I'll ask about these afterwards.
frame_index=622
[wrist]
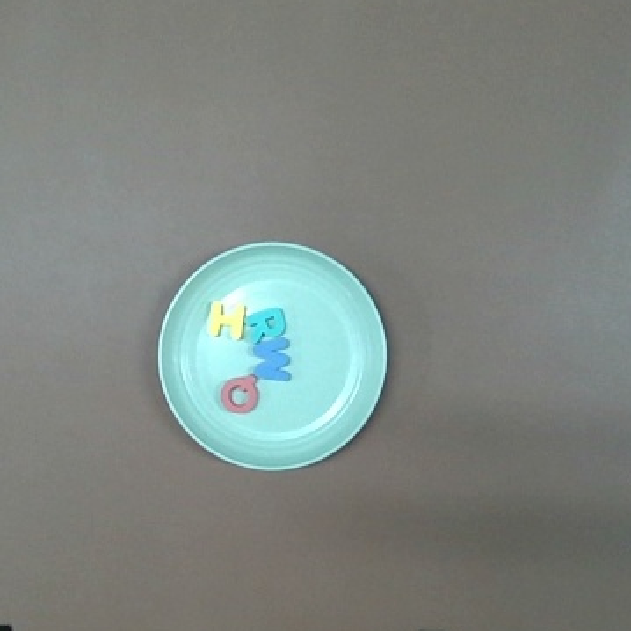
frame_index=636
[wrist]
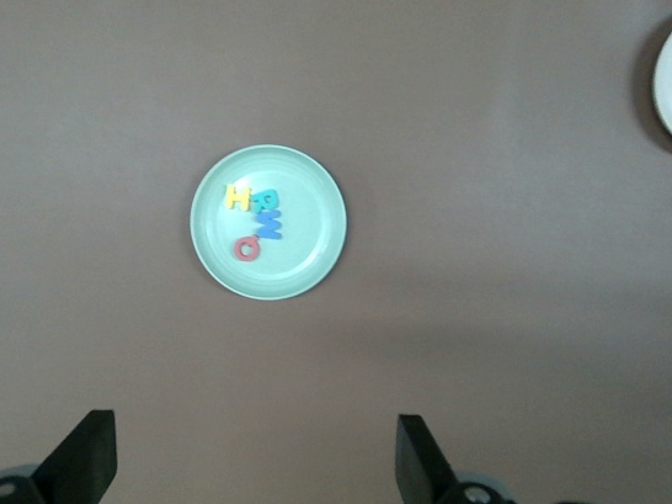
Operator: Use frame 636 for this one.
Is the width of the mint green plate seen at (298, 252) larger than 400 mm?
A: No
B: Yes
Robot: A
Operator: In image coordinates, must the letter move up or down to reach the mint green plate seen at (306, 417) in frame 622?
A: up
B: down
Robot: B
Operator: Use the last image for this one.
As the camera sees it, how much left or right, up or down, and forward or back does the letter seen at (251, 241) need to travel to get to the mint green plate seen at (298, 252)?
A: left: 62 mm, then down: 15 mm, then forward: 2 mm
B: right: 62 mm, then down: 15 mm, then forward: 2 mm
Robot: B
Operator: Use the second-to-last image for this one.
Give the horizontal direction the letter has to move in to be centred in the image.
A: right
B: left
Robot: A
